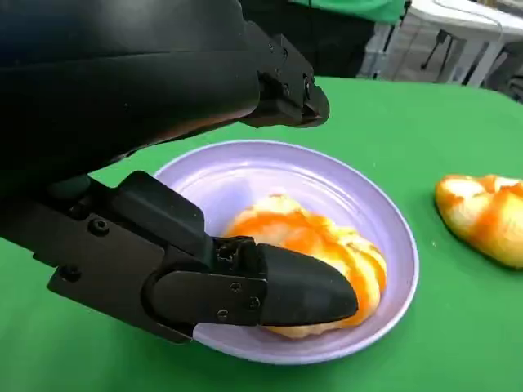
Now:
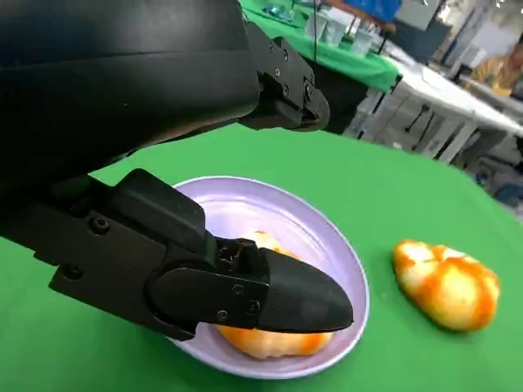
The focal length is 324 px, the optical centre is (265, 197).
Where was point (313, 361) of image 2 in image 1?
[363, 331]
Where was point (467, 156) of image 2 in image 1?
[494, 82]
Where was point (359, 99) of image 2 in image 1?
[366, 38]
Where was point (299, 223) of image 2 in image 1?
[321, 178]
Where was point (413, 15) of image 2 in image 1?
out of view
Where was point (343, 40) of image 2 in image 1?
out of view
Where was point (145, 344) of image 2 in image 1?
[165, 343]
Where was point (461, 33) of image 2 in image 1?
out of view
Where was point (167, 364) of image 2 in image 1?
[193, 362]
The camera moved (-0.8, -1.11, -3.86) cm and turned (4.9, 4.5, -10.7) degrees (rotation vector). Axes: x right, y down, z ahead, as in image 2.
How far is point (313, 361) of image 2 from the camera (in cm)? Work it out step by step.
In image 1: (363, 331)
Lens distortion: small
Corrected for the turn = (363, 331) rotated by (-4.9, -4.5, 10.7) degrees = (310, 376)
Shift in y = 376 - 361 = 15 px
Pixels from centre = 376 - 197 = 179 px
Depth = (focal length * move down - pixels from centre * move ahead) / shift = (324 * (-1.11) - 179 * (-3.86)) / 15 = (-359.64 - (-690.94)) / 15 = 331.3 / 15 = 22.1 cm
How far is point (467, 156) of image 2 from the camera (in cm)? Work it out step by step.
In image 1: (494, 82)
Lens distortion: small
Corrected for the turn = (494, 82) rotated by (-4.9, -4.5, 10.7) degrees = (467, 156)
Shift in x = 467 - 467 = 0 px, too small to triangulate
Estimated depth ~ 301.2 cm
